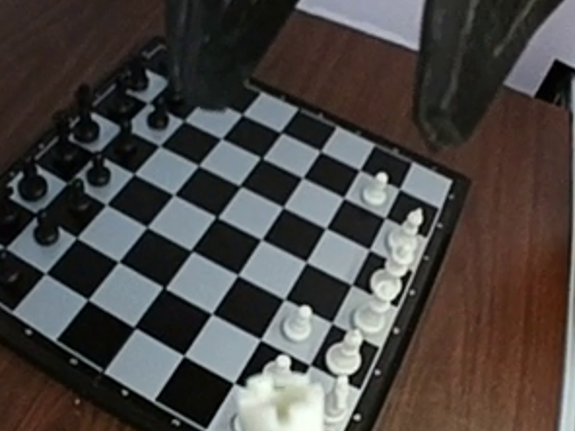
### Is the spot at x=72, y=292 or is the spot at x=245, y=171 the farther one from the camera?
the spot at x=245, y=171

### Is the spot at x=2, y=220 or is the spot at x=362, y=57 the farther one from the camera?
the spot at x=362, y=57

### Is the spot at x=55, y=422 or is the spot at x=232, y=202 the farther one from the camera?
the spot at x=232, y=202

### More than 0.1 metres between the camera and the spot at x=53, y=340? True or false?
true

